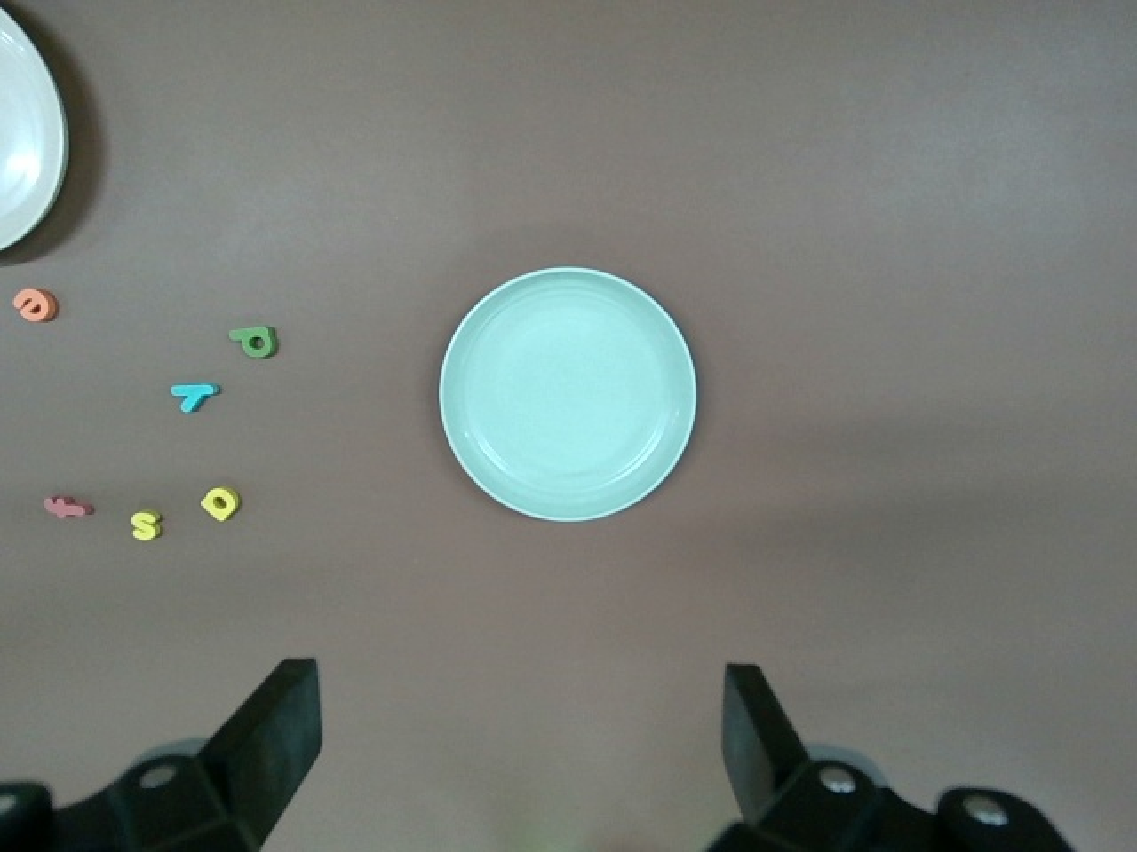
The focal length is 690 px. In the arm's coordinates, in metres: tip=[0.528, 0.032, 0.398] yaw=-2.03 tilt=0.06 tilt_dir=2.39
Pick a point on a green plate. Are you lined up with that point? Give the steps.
Green plate: at (565, 396)
Going straight down, the gripper lands at: (563, 417)
Offset right in the picture: about 0.002 m
Offset up in the picture: about 0.016 m
Picture right, in the arm's axes = (cos(yaw), sin(yaw)) = (cos(-2.03), sin(-2.03)) = (-0.443, -0.896)
Picture up, in the arm's axes = (-sin(yaw), cos(yaw)) = (0.896, -0.443)
Move = offset right * picture right + offset up * picture up = 0.002 * (-0.443, -0.896) + 0.016 * (0.896, -0.443) = (0.013, -0.009) m
New position = tip + move = (0.528, 0.032) + (0.013, -0.009) = (0.541, 0.023) m
Distance to move = sqrt(0.013^2 + (-0.009)^2) = 0.016 m
Lined up (within 0.02 m)? 0.016 < 0.02, so yes
